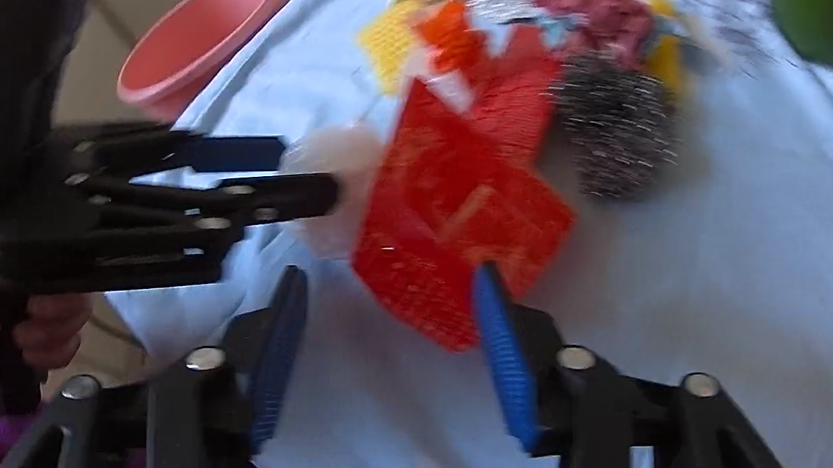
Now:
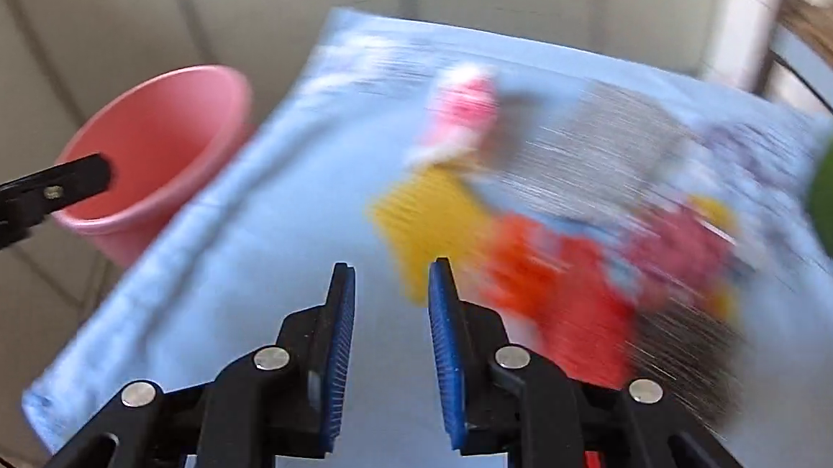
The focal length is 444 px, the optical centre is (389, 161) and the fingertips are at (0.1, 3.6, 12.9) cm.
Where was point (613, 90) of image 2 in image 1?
out of view
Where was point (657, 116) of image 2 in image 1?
out of view
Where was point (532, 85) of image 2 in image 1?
out of view
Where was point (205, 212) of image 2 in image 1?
[231, 68]
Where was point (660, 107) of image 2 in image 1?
out of view
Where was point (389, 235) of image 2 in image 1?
[375, 55]
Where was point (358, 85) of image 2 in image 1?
out of view
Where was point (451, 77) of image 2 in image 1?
out of view
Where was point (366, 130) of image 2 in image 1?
out of view
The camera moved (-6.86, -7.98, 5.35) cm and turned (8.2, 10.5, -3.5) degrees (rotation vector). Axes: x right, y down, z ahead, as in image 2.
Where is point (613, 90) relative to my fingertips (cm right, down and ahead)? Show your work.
Same point in image 1: out of view, so can't triangulate
Depth ~ 29.8 cm
Right of the camera ~ 16.7 cm
Down from the camera ~ -5.2 cm
From the fingertips = (right, down, depth) - fingertips = (16.7, -5.2, 29.8) - (0.1, 3.6, 12.9) = (16.6, -8.8, 16.9) cm
Would the fingertips close on that exact spot? no
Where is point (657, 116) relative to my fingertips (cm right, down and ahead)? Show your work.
Same point in image 1: out of view, so can't triangulate
Depth ~ 27.6 cm
Right of the camera ~ 19.2 cm
Down from the camera ~ -3.2 cm
From the fingertips = (right, down, depth) - fingertips = (19.2, -3.2, 27.6) - (0.1, 3.6, 12.9) = (19.1, -6.8, 14.7) cm
Would the fingertips close on that exact spot? no
